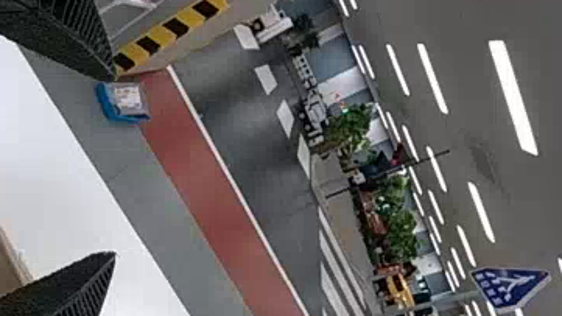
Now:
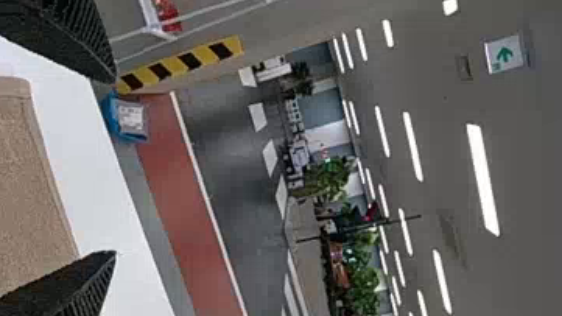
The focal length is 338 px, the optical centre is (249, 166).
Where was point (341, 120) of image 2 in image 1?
[354, 67]
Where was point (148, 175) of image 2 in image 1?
[159, 154]
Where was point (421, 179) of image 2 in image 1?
[445, 112]
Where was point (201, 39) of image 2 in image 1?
[183, 1]
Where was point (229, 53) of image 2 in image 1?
[215, 10]
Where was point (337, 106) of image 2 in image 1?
[347, 53]
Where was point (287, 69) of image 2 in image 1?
[288, 24]
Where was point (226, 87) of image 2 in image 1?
[226, 54]
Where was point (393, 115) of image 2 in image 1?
[406, 50]
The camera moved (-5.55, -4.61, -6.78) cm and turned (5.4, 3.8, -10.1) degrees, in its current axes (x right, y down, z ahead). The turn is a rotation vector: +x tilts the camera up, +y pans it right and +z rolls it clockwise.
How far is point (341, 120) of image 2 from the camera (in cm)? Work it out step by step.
Match in image 1: (354, 67)
Lens distortion: small
Without the rotation = (354, 67) rotated by (-5.4, -3.8, 10.1) degrees = (340, 119)
Parallax in x = 340 − 341 = -1 px, too small to triangulate
Depth ≈ 1099.4 cm
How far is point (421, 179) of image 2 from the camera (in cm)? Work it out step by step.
Match in image 1: (445, 112)
Lens distortion: small
Without the rotation = (445, 112) rotated by (-5.4, -3.8, 10.1) degrees = (419, 177)
Parallax in x = 419 − 421 = -2 px, too small to triangulate
Depth ≈ 608.9 cm
